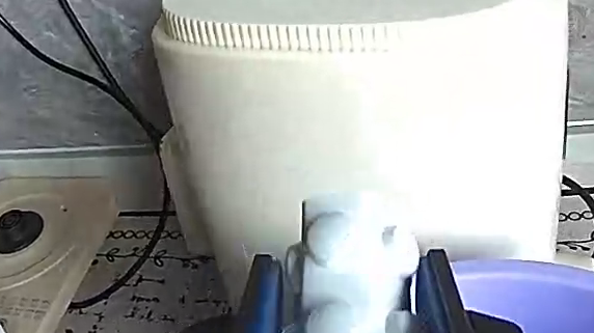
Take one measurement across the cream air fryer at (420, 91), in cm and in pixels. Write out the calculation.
Real span ≈ 18.4 cm
Opposite edges: (172, 114), (566, 78)
Apparent span = sqrt((566 - 172)^2 + (114 - 78)^2) = 396 px
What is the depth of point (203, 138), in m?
0.296
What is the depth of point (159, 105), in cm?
54.7
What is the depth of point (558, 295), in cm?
23.4
